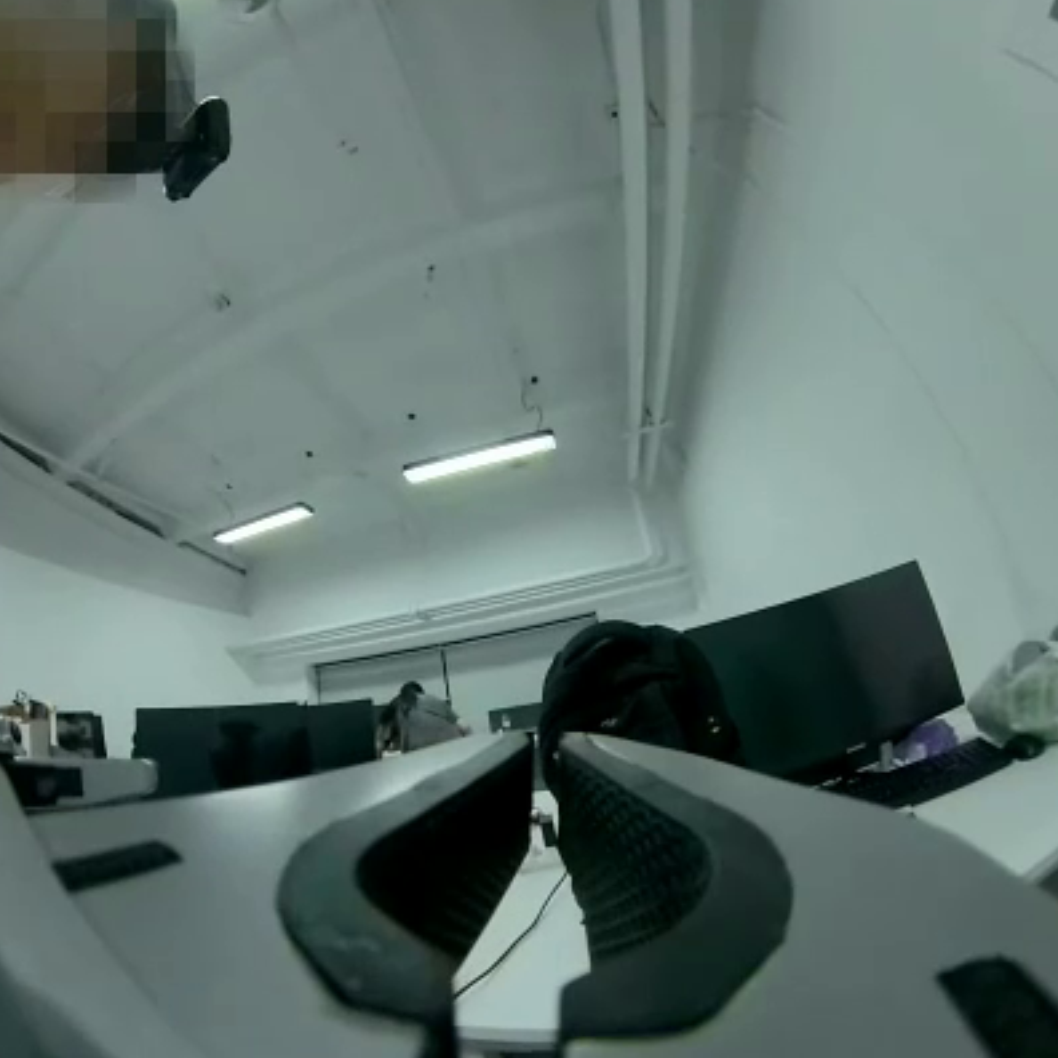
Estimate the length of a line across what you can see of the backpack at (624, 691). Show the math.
Real size ~ 29.4 cm
Edges: (544, 691), (720, 693)
Size in the image = sqrt((720 - 544)**2 + (693 - 691)**2) = 176 px
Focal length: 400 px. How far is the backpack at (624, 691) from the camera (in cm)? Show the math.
Distance = focal length * real size / size in the image = 400 * 29.4 / 176 = 66.8 cm
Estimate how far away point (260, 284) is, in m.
1.770
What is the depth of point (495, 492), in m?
4.072
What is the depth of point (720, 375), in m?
2.106
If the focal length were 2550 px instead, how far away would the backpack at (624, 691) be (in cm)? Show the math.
Distance = focal length * real size / size in the image = 2550 * 29.4 / 176 = 426.0 cm
